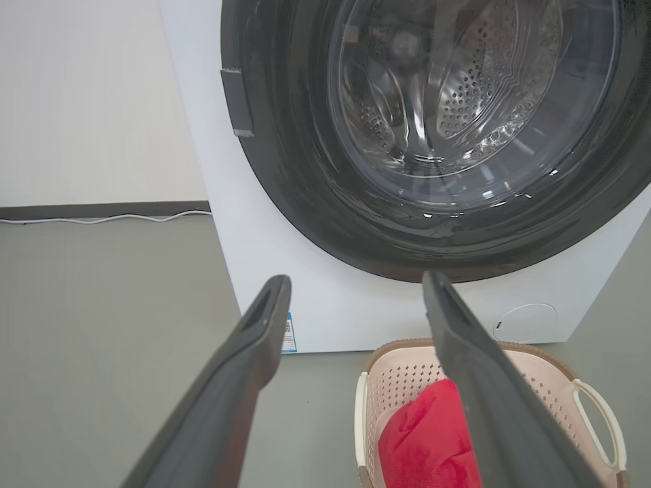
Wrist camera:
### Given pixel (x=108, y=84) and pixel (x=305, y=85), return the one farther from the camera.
Pixel (x=108, y=84)

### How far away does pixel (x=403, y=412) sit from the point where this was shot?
Around 20.5 inches

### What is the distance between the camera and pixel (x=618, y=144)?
Around 14.3 inches

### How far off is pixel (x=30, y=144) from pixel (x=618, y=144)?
Around 62.2 inches

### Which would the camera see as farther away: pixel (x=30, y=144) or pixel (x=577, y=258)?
Pixel (x=30, y=144)

